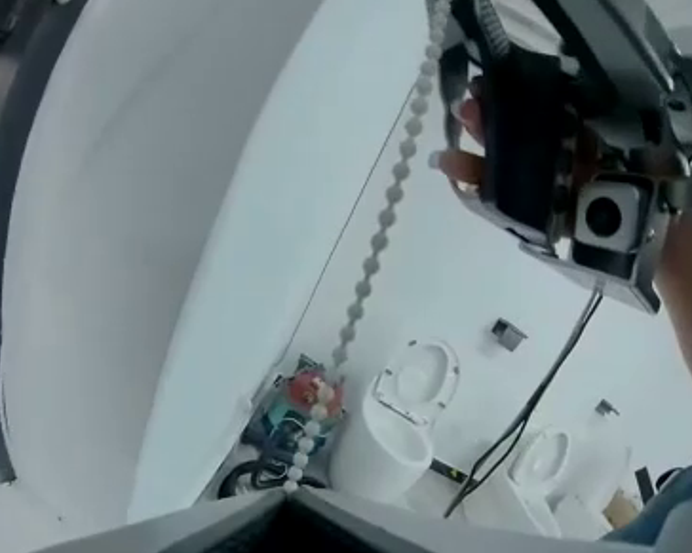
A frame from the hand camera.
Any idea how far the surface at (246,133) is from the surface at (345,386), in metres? 1.645 m.
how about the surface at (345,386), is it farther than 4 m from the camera No.
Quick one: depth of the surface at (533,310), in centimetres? 175.5 cm.
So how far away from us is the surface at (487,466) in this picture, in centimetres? 175.4 cm.
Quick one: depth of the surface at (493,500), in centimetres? 155.6 cm.
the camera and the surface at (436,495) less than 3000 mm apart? Yes.
